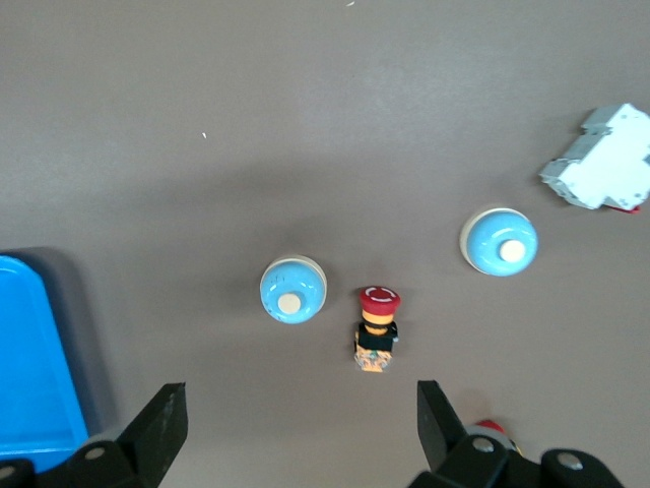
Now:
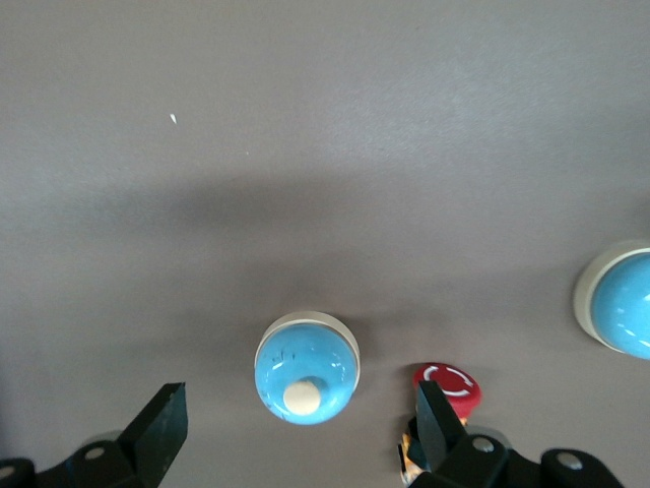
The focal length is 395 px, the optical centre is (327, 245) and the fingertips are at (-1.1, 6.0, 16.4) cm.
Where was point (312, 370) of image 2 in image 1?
[295, 287]
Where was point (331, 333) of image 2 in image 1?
[307, 267]
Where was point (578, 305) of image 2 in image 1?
[461, 245]
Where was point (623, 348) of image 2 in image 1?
[486, 271]
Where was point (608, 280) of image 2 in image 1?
[475, 228]
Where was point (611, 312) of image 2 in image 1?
[477, 249]
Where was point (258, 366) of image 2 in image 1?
[262, 287]
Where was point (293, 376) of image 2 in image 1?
[283, 291]
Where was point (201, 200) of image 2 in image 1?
[223, 186]
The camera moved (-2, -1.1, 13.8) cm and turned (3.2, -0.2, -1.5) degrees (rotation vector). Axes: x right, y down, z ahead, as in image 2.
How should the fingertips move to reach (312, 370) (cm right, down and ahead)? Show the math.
In image 1: (295, 287)
Lens distortion: small
Without the rotation = (295, 287) rotated by (-3.2, 0.2, 1.5) degrees = (295, 309)
Disparity in y = 309 - 370 = -61 px
Pixels from centre = 309 - 245 = 64 px
Depth = (focal length * move down - pixels from centre * move ahead) / disparity = (395 * (-1.1) - 64 * 13.8) / (-61) = (-434.5 - 883.2) / (-61) = -1317.7 / (-61) = 21.6 cm
Right of the camera = (x - centre x) * depth / focal length = (312 - 327) * 21.6 / 395 = -0.8 cm
Down from the camera = (y - centre y) * depth / focal length = (370 - 245) * 21.6 / 395 = 6.8 cm
Offset = (right, down, depth) - fingertips = (-0.8, 6.8, 21.6) - (-1.1, 6.0, 16.4) = (0.3, 0.8, 5.2) cm
Between the fingers? no
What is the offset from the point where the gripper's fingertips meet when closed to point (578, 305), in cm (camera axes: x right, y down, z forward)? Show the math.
In image 1: (461, 245)
Lens distortion: small
Without the rotation = (461, 245) rotated by (-3.2, 0.2, 1.5) degrees = (462, 271)
Disparity in x = 462 - 578 = -116 px
Pixels from centre = 462 - 327 = 135 px
Depth = (focal length * move right - pixels from centre * move ahead) / disparity = (395 * (-2) - 135 * 13.8) / (-116) = (-790 - 1863) / (-116) = -2653 / (-116) = 22.9 cm
Right of the camera ~ 14.8 cm
Down from the camera ~ 3.5 cm
Offset = (right, down, depth) - fingertips = (14.8, 3.5, 22.9) - (-1.1, 6.0, 16.4) = (15.9, -2.5, 6.5) cm
Between the fingers? no
